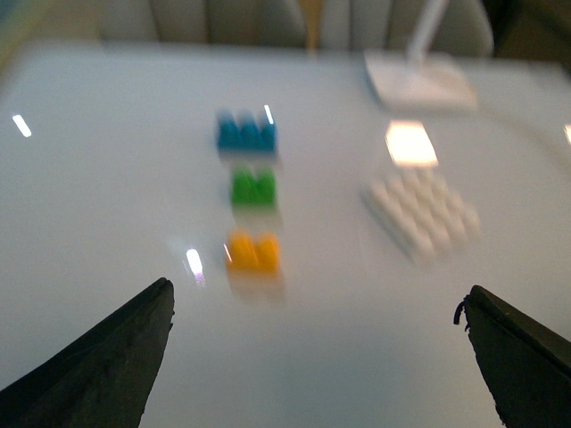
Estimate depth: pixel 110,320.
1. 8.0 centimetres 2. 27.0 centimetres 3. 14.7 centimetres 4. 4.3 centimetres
1. 8.0 centimetres
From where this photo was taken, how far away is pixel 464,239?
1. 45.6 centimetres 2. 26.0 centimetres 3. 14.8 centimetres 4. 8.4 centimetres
1. 45.6 centimetres
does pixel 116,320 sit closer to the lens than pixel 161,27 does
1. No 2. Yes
2. Yes
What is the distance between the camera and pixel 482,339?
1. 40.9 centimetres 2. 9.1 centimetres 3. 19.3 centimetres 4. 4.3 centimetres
2. 9.1 centimetres
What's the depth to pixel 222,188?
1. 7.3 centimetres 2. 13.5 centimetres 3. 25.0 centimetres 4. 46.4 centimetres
4. 46.4 centimetres
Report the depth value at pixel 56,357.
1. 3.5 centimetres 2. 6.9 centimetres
2. 6.9 centimetres
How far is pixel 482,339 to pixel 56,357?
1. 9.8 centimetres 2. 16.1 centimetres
1. 9.8 centimetres
